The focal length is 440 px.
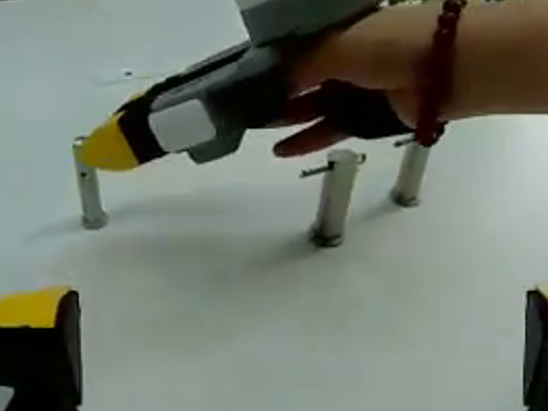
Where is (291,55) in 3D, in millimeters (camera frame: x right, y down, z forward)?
(8, -67, 186)

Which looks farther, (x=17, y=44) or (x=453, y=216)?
(x=17, y=44)

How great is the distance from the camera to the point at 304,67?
18.9cm

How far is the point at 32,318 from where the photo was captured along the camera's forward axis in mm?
89

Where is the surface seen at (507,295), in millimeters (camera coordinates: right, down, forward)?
(153, 68, 261)

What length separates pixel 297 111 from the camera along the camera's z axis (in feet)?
0.713

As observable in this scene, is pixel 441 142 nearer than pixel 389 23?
No

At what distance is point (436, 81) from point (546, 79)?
0.160ft

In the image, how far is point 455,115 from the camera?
0.179 meters

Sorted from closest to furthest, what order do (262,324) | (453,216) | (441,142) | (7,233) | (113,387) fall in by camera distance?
(113,387), (262,324), (7,233), (453,216), (441,142)

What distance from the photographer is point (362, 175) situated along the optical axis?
0.374m

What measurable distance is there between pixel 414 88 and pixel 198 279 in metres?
0.164

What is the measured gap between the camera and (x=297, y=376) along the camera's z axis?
212mm

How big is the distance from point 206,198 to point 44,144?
163mm

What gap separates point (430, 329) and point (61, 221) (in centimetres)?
24.7

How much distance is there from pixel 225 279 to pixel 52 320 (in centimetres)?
17.4

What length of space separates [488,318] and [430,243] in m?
0.076

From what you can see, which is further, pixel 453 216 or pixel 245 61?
pixel 453 216

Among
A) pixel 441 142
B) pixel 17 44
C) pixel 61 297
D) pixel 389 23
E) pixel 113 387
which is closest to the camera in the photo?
pixel 61 297

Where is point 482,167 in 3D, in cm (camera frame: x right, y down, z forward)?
(20.7, -3.1, 40.2)

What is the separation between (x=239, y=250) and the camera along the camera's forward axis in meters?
0.285

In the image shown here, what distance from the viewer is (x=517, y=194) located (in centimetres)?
36.7

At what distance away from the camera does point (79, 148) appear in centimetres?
23.7
